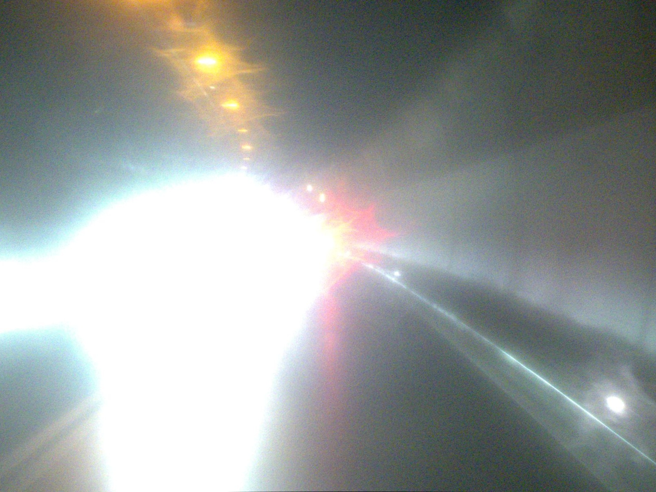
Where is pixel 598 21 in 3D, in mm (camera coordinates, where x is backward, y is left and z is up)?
(-17360, -3357, 2759)

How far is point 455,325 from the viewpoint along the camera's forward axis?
19802 millimetres

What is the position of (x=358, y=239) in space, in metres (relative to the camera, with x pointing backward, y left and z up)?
(-29.59, -0.66, 0.14)

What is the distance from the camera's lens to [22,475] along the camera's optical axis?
27.6 feet

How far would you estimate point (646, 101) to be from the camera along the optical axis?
15077 mm

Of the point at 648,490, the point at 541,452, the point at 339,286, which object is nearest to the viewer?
the point at 648,490

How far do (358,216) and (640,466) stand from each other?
70.4 ft

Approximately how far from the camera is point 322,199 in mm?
29663

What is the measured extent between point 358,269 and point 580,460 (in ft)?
67.6

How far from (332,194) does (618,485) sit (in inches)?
851

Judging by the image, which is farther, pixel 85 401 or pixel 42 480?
pixel 85 401

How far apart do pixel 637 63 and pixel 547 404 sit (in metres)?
5.15

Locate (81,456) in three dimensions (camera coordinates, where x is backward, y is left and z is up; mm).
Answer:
(-9286, 1624, -1376)

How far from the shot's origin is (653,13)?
14089mm

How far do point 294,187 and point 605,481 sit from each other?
70.5 feet

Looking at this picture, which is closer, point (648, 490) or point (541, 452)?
point (648, 490)

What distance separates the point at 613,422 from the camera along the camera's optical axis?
32.9 ft

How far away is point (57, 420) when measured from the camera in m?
9.89

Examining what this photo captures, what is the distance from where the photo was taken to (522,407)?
11220 mm

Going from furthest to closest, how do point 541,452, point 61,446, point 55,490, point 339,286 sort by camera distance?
point 339,286, point 541,452, point 61,446, point 55,490

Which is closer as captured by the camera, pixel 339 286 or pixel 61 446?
pixel 61 446

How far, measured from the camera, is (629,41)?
1571 cm

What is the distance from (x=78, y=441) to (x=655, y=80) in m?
7.50
